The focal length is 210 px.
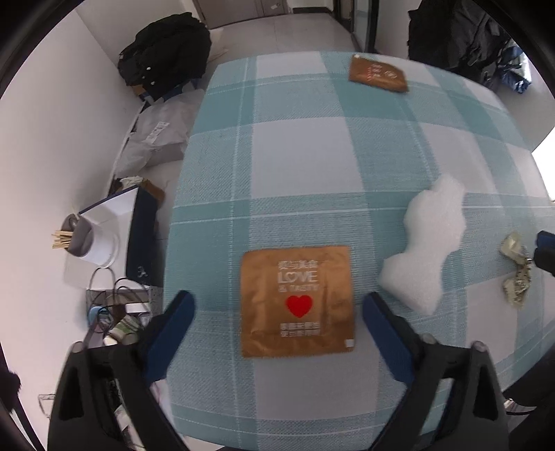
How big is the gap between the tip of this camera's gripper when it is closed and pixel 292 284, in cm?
1.9

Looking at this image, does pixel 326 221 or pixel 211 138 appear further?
pixel 211 138

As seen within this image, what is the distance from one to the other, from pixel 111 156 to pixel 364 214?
97.7 cm

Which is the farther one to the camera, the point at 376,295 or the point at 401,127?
the point at 401,127

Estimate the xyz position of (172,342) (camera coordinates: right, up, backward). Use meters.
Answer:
(-0.046, -0.047, -0.078)

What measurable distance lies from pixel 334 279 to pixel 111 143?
39.44 inches

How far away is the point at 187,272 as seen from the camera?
0.130 m

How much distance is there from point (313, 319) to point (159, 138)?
2.476 ft

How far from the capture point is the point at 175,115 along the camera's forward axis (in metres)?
0.629

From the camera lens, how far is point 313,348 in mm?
106

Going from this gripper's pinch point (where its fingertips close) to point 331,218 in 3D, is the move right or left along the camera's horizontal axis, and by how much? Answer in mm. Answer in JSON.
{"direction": "right", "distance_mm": 33}

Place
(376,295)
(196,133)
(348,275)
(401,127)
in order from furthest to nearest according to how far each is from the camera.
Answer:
(196,133) → (401,127) → (348,275) → (376,295)

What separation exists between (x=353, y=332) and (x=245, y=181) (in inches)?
4.64

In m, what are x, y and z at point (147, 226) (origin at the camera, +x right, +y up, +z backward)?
(-0.332, 0.026, -0.480)

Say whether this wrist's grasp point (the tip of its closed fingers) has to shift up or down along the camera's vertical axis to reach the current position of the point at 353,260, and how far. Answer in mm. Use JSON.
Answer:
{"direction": "up", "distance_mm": 21}

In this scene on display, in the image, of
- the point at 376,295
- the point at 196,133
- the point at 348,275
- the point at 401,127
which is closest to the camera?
the point at 376,295

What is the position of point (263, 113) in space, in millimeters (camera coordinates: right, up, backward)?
(-11, 104, -160)

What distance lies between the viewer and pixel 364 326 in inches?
4.25

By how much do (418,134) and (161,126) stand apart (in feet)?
2.602

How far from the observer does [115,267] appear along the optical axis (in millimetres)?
492

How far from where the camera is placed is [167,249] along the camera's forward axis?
13.7 cm

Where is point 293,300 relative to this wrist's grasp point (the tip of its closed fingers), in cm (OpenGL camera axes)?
(0.9, 0.0, 1.8)

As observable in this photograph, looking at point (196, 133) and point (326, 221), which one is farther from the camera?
point (196, 133)

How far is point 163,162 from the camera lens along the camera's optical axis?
69.2 cm

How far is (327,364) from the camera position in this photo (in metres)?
0.104

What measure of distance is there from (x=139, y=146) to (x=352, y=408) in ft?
2.788

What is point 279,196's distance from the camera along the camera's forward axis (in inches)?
5.36
